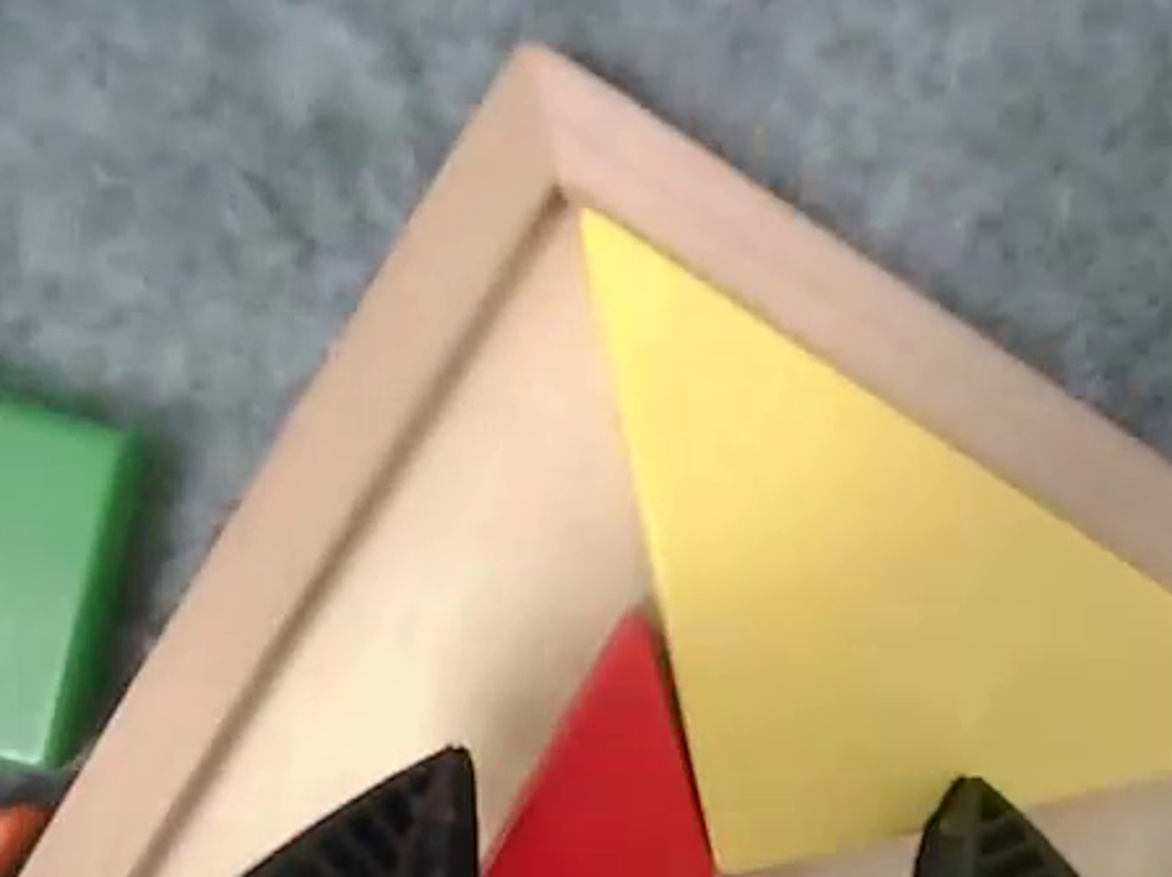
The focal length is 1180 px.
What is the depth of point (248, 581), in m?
0.122
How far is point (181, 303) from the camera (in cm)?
12.2
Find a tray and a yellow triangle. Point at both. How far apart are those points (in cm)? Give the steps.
Tray: at (298, 592), depth ≈ 12.3 cm
Yellow triangle: at (858, 592), depth ≈ 12.1 cm
Offset in the image plane ≈ 5.8 cm
Depth offset = 12.3 − 12.1 = 0.2 cm
Straight-line distance = √(offset in the image plane² + depth offset²) = √(5.8² + 0.2²) = 5.8 cm
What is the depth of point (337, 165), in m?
0.120
